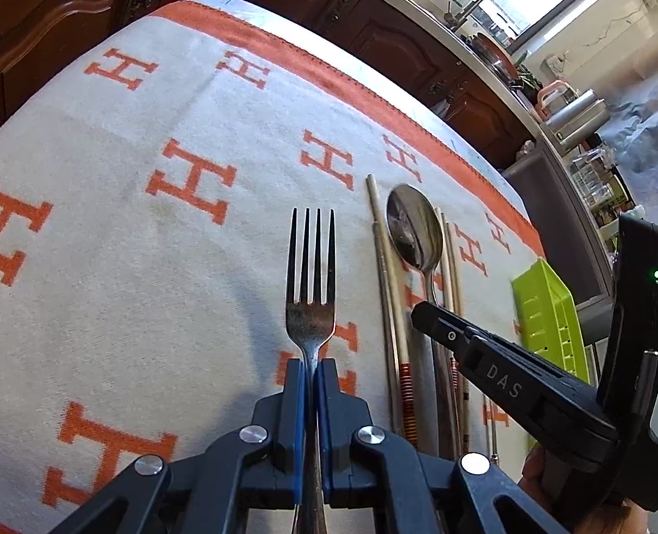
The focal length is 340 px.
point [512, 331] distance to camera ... 12.0 in
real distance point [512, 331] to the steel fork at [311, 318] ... 10.3 in
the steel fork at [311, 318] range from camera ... 5.5 in
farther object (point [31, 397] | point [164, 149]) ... point [164, 149]
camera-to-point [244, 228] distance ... 6.9 in
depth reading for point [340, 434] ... 3.2 in
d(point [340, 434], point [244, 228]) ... 4.9 in
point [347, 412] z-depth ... 3.6 in
